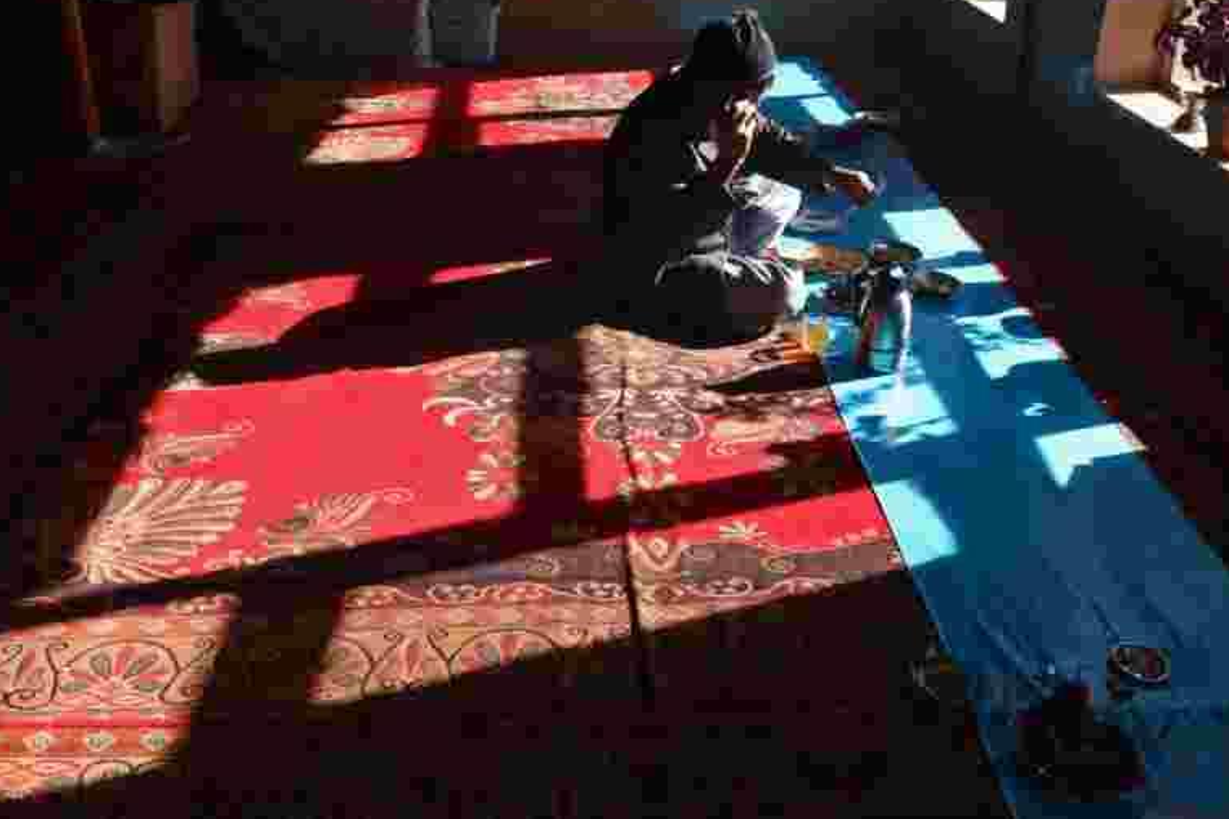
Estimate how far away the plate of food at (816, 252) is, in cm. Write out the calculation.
Opposite edges: (779, 251), (864, 265)
True size ≈ 32.3 cm
Size in pixels = √((864 - 779)² + (265 - 251)²) = 86 px
Focal length ≈ 1200 px
Distance = focal length × true size / size in pixels = 1200 × 32.3 / 86 = 450.7 cm
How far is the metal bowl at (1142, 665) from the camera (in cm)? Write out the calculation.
Opposite edges: (1107, 668), (1170, 668)
True size ≈ 13.2 cm
Size in pixels = 1170 - 1107 = 63 px
Distance = focal length × true size / size in pixels = 1200 × 13.2 / 63 = 251.4 cm
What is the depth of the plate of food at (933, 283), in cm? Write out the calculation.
Opposite edges: (911, 281), (961, 286)
True size ≈ 18.6 cm
Size in pixels = √((961 - 911)² + (286 - 281)²) = 50 px
Distance = focal length × true size / size in pixels = 1200 × 18.6 / 50 = 446.4 cm
